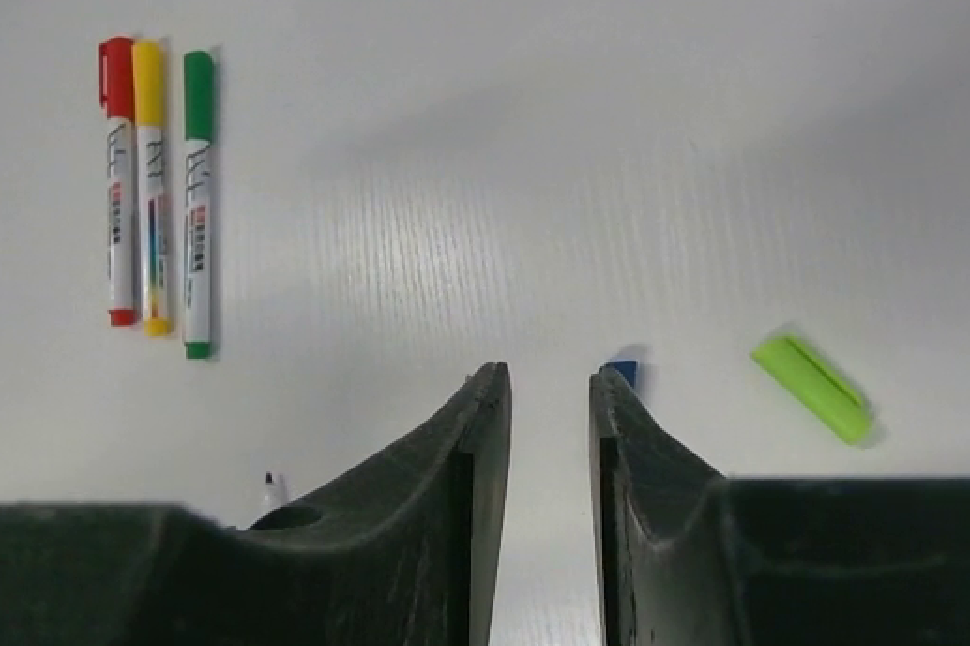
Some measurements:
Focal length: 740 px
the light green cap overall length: 0.04 metres
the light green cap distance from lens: 0.23 metres
